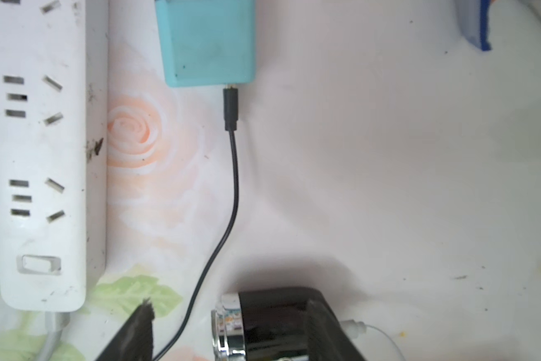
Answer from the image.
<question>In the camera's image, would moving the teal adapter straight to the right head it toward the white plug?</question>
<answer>Yes.</answer>
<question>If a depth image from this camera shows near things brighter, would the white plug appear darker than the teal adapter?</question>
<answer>Yes.</answer>
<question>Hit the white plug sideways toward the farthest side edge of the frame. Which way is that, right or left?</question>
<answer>Left.</answer>
